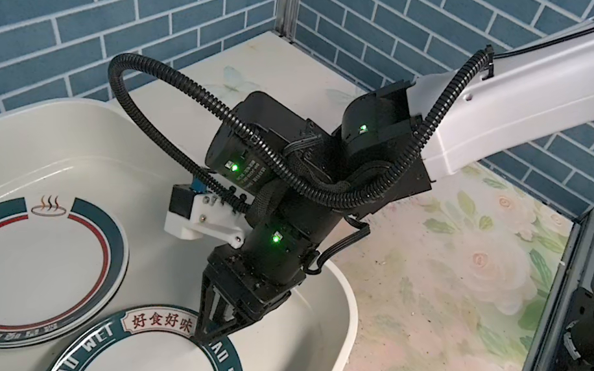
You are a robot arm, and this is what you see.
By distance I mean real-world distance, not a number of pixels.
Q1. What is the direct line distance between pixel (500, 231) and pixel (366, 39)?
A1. 45.1 cm.

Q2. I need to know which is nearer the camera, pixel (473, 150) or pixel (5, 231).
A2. Pixel (473, 150).

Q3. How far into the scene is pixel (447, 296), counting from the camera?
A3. 57.3 cm.

